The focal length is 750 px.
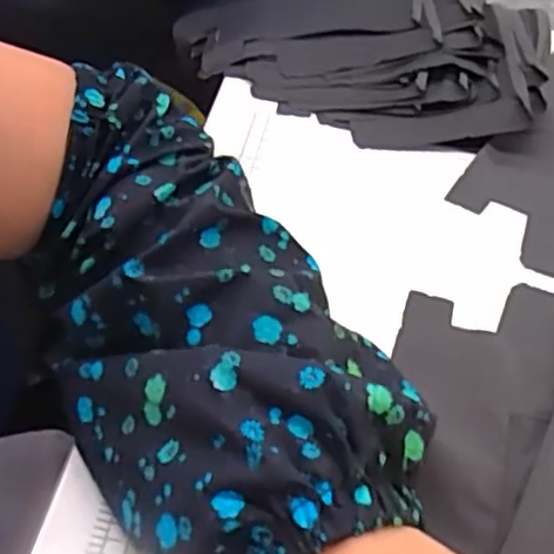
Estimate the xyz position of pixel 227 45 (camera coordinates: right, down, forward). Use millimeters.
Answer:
(-37, -172, 545)

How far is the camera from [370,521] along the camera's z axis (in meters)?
0.255

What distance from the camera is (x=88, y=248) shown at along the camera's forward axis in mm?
318

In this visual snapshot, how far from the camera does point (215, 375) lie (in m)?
0.270

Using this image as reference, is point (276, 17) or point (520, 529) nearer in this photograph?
point (520, 529)

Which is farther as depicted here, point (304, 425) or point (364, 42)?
point (364, 42)

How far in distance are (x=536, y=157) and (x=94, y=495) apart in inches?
12.98

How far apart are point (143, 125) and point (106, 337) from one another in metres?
0.095

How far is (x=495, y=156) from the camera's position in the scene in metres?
0.474

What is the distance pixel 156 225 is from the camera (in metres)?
0.315

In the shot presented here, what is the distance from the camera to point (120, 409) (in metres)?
0.298

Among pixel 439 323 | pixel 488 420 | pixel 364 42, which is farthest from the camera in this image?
pixel 364 42

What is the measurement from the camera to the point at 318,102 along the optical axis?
50.0 cm

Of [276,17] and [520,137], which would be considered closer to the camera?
[520,137]

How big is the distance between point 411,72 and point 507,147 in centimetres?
8.5

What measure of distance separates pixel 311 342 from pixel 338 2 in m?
0.371

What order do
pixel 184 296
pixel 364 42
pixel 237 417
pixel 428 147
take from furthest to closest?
pixel 364 42 > pixel 428 147 > pixel 184 296 > pixel 237 417

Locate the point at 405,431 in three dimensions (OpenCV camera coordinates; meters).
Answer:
(0.046, 0.054, 0.276)

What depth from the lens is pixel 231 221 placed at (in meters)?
0.318

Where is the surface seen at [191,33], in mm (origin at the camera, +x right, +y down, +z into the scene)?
(-68, -195, 586)

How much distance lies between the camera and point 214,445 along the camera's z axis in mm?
265

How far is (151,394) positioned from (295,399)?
5.5 cm

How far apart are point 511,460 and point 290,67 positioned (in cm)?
30.5
